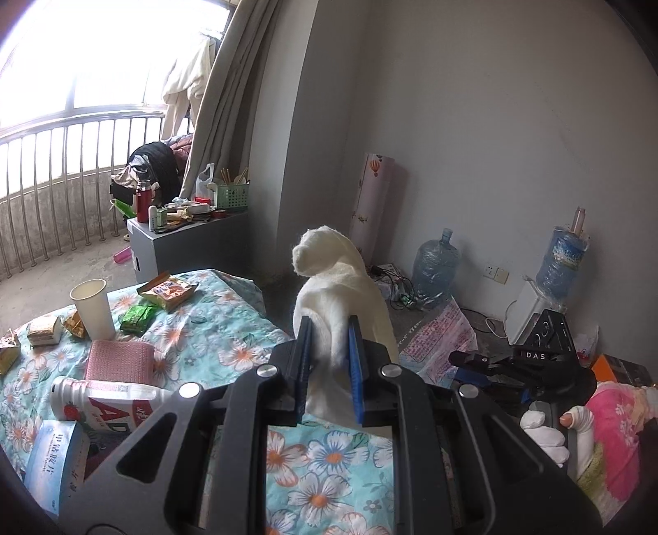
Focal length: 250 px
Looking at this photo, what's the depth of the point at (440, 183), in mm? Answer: 1443 mm or so.
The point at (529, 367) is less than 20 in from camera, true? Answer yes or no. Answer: Yes.
